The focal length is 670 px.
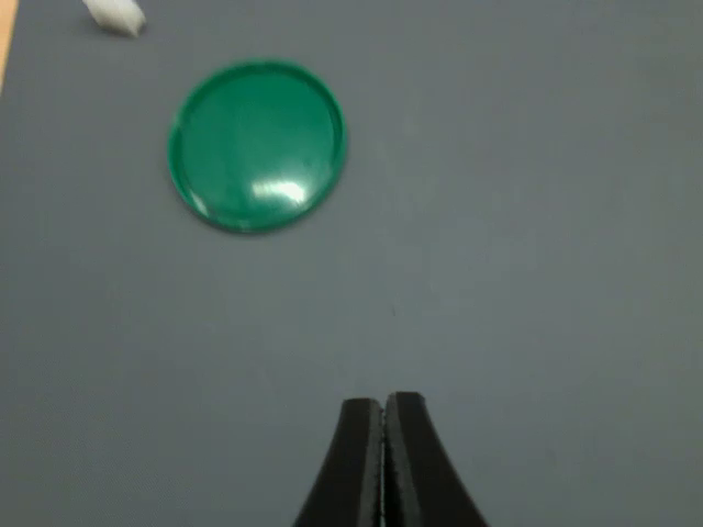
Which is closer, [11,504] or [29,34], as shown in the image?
[11,504]

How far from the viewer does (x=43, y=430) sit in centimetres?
29.1

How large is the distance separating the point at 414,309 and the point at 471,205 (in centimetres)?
5.3

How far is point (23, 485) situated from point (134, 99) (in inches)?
7.38

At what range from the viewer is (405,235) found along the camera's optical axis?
0.29 meters

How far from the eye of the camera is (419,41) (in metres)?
0.33

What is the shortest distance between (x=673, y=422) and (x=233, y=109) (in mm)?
235

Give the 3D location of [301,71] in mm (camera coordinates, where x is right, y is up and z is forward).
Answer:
(-25, 92, 319)

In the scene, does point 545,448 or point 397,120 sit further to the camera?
point 397,120

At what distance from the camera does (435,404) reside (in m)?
0.27

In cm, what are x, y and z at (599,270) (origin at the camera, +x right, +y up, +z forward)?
(10.2, -0.2, 27.8)

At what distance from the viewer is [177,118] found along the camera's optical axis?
1.059 ft

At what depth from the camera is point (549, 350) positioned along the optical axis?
0.889ft

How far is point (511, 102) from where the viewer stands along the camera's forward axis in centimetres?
30.8

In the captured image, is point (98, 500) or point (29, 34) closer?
point (98, 500)

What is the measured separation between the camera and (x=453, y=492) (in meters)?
0.09

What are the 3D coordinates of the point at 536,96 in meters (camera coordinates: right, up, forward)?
(0.084, 0.077, 0.307)

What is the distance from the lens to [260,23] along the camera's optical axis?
34.2 centimetres

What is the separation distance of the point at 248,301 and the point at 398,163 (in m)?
0.09

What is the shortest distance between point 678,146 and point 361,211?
0.457 feet

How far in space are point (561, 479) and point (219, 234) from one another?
17.9 cm
